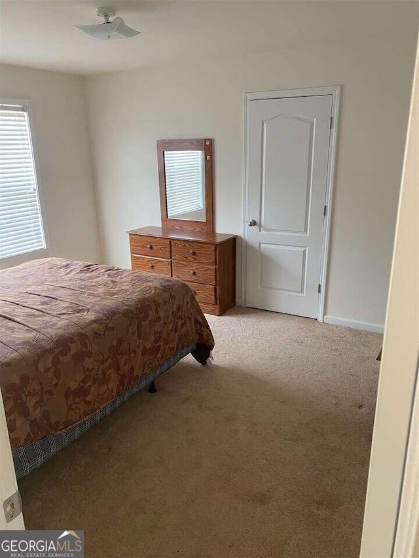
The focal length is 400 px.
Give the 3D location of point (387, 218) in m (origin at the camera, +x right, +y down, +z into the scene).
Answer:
(1.51, -0.52, 3.41)

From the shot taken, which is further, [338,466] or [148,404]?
[148,404]

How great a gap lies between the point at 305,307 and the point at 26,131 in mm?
3381

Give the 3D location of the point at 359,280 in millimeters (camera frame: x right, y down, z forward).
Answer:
(1366, 12, 3654)

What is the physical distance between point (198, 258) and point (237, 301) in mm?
731

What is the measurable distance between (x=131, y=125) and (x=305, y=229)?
2.32 m

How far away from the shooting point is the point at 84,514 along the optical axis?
1.88m

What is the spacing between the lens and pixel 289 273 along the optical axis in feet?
13.2

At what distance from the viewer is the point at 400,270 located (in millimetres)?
601

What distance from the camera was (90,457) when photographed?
2.24m

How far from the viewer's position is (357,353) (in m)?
3.32

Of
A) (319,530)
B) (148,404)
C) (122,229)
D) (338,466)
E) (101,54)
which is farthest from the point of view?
(122,229)

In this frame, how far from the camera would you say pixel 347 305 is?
379cm

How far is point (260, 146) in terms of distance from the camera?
381cm

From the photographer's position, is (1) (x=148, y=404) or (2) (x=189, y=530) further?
(1) (x=148, y=404)

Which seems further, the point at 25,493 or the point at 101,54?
the point at 101,54

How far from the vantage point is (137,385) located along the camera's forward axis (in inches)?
99.1

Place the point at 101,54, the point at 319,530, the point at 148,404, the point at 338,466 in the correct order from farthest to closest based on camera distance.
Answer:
the point at 101,54 → the point at 148,404 → the point at 338,466 → the point at 319,530

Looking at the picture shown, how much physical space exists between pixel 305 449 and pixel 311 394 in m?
0.57

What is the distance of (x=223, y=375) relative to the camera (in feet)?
10.00

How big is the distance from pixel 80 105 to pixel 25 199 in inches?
53.3

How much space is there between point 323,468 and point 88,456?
1.29 metres

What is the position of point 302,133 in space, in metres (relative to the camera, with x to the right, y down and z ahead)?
(0.83, -1.31, 3.60)
